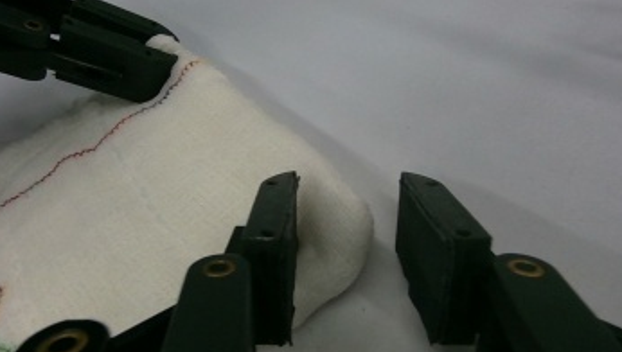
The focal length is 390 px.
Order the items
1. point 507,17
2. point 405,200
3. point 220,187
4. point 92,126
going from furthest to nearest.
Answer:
point 92,126 → point 507,17 → point 220,187 → point 405,200

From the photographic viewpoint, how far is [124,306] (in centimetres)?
10.0

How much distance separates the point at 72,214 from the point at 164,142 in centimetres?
3.9

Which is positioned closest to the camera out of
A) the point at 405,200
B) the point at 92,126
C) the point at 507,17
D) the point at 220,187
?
the point at 405,200

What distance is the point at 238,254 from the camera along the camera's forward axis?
0.235 ft

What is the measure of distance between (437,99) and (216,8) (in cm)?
13.1

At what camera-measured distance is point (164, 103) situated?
149 millimetres

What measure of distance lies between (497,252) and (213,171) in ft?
0.270

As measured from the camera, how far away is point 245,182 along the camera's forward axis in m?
0.107

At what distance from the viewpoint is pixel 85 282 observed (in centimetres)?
10.8

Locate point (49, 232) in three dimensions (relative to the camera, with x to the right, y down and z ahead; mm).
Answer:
(-87, 19, 130)

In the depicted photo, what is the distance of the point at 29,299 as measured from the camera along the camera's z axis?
113mm

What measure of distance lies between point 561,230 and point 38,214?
16.8cm

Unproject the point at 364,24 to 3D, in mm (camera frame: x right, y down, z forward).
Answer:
(22, -64, 164)

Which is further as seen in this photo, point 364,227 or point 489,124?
point 489,124

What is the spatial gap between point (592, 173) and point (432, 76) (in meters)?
0.059

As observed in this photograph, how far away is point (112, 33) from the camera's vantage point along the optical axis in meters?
0.149

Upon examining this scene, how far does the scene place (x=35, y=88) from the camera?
21.5cm

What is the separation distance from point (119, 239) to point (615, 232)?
0.441ft

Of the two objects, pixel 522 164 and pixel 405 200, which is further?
pixel 522 164

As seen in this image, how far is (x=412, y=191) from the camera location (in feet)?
0.281

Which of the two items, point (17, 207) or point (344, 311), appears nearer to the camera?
point (344, 311)

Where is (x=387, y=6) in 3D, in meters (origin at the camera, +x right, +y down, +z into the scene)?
(0.032, -0.072, 0.166)
